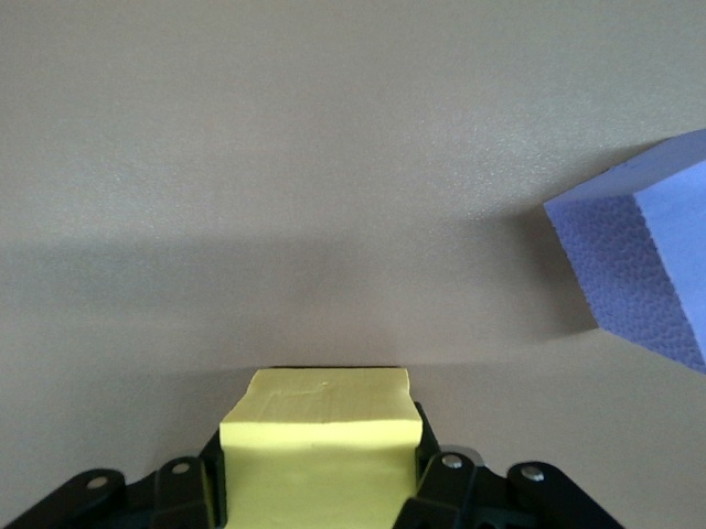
depth to the spot at pixel (x=596, y=88)	6.7 in
spatial distance the spot at pixel (x=342, y=159) to the spot at pixel (x=627, y=142)	4.6 in
the spot at pixel (x=627, y=142) depth from viewpoint	6.8 in
measured depth of the spot at pixel (x=514, y=365)	7.2 in
the spot at pixel (x=514, y=365) to the spot at pixel (x=22, y=239) straight line	8.6 in
depth reading for the spot at pixel (x=281, y=317)	7.1 in
estimated depth of the spot at pixel (x=557, y=373)	7.2 in
the spot at pixel (x=342, y=159) distance from viewpoint	6.9 in
